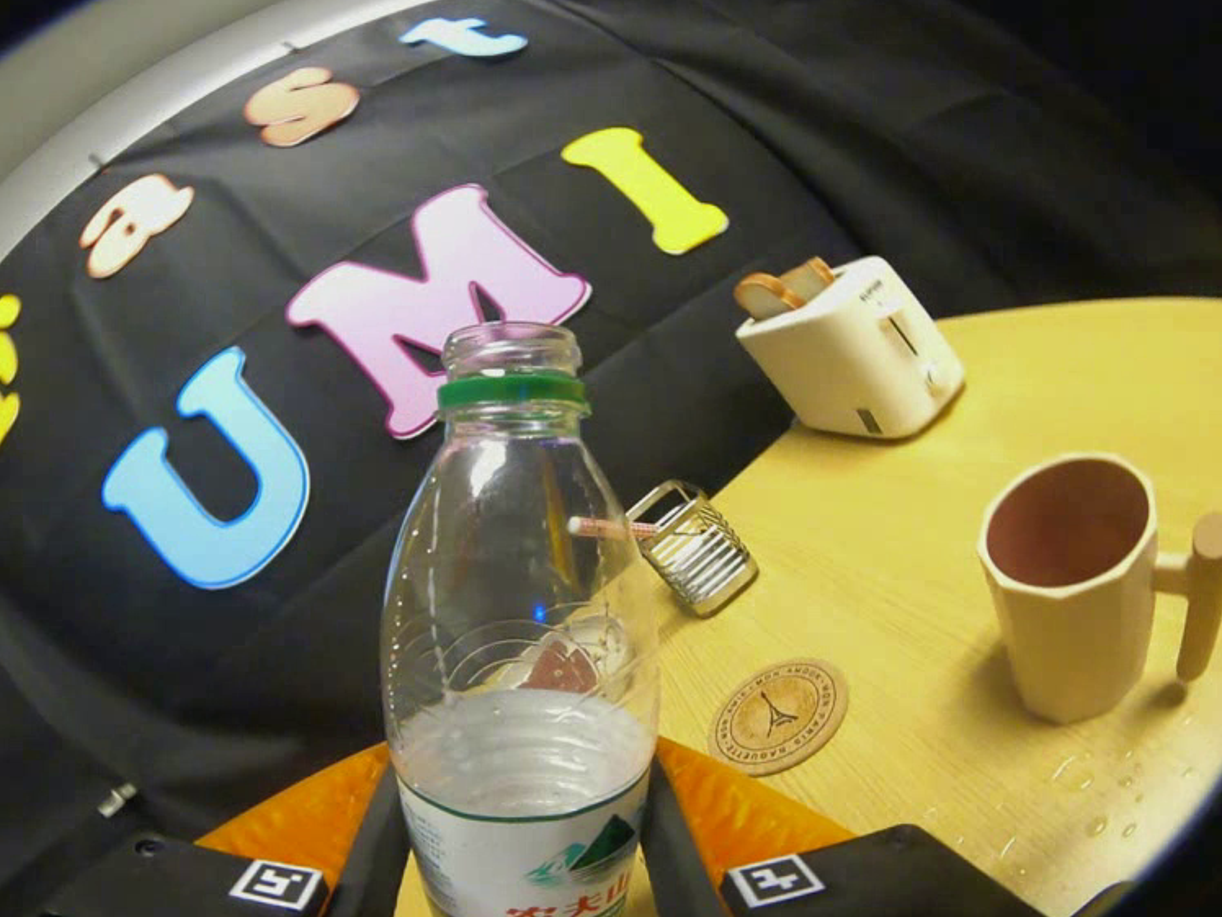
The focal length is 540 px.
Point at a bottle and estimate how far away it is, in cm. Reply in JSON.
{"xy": [523, 589], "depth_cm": 9.5}
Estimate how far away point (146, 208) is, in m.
0.570
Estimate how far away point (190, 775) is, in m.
0.663
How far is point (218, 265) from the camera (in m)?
0.596
